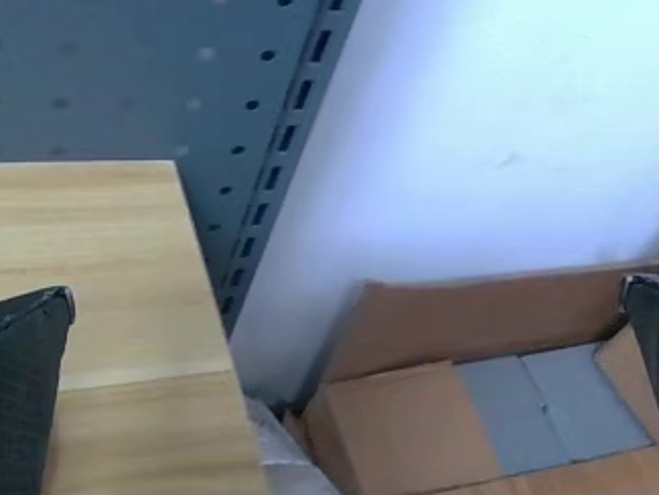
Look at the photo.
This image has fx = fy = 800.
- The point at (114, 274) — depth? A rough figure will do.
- 305 millimetres
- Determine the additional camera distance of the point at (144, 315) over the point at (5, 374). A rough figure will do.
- 217 millimetres
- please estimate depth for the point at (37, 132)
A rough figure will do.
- 315 millimetres
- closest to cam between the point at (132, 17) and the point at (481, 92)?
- the point at (132, 17)
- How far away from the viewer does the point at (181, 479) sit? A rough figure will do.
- 250 millimetres
